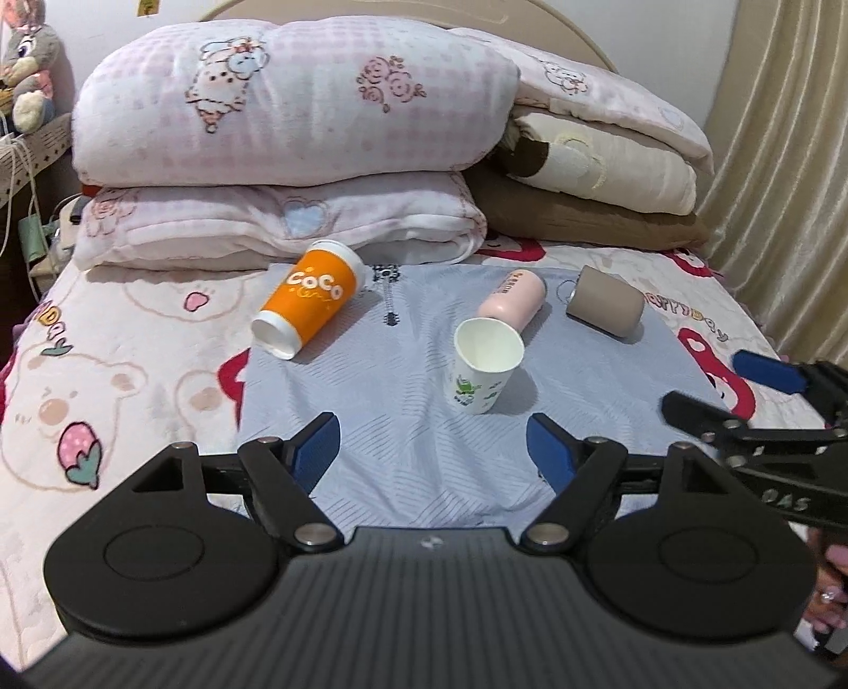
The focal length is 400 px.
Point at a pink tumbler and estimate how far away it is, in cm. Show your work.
Pixel: (519, 295)
Edge pixels: (498, 287), (532, 317)
Span in pixels = sqrt((532 - 498)^2 + (317 - 287)^2) = 45 px
Real span ≈ 5.7 cm
Distance from the camera = focal length * real span / span in pixels = 400 * 5.7 / 45 = 50.7 cm
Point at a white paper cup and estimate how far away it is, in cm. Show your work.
Pixel: (487, 345)
Edge pixels: (478, 413), (493, 318)
Span in pixels = sqrt((493 - 478)^2 + (413 - 318)^2) = 96 px
Real span ≈ 9.5 cm
Distance from the camera = focal length * real span / span in pixels = 400 * 9.5 / 96 = 39.6 cm
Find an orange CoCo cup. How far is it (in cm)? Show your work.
Pixel: (328, 276)
Edge pixels: (267, 351), (350, 248)
Span in pixels = sqrt((350 - 267)^2 + (351 - 248)^2) = 132 px
Real span ≈ 14.8 cm
Distance from the camera = focal length * real span / span in pixels = 400 * 14.8 / 132 = 44.8 cm
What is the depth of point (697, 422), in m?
0.149
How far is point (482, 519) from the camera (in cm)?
30.6
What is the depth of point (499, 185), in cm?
67.2
